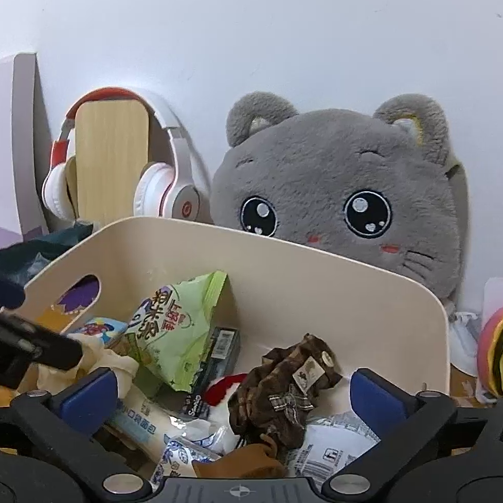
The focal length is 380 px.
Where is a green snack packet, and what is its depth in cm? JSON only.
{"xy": [165, 336], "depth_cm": 28.6}
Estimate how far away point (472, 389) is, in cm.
30.7
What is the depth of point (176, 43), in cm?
36.2
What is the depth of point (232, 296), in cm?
34.7
